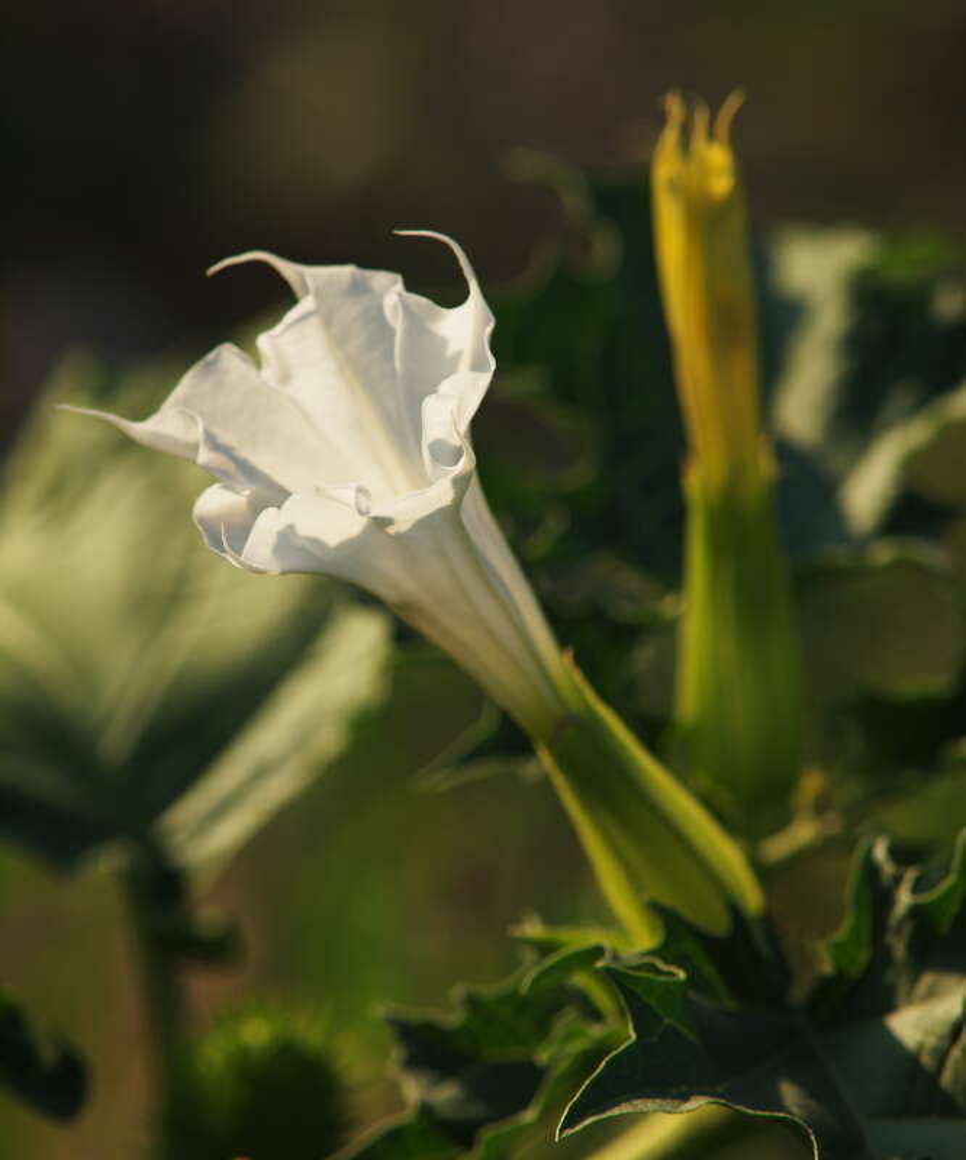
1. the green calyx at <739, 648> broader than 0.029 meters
No.
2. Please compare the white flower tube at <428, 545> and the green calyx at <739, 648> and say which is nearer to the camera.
The white flower tube.
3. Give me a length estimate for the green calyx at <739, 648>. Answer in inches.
1.3 inches.
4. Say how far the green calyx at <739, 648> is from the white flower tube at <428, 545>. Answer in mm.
61 millimeters.
